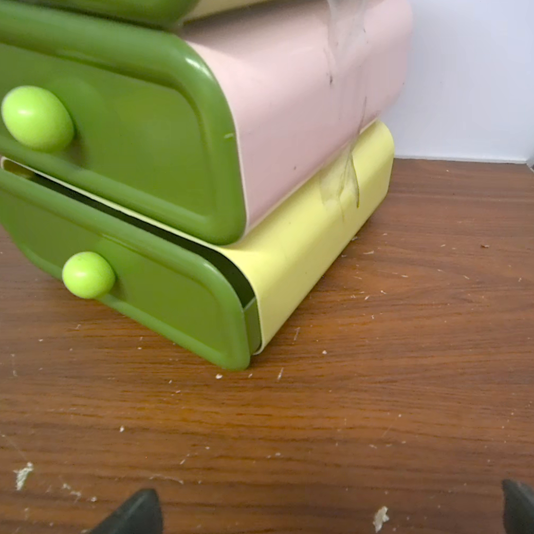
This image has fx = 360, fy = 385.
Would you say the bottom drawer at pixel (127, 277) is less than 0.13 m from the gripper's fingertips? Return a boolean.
False
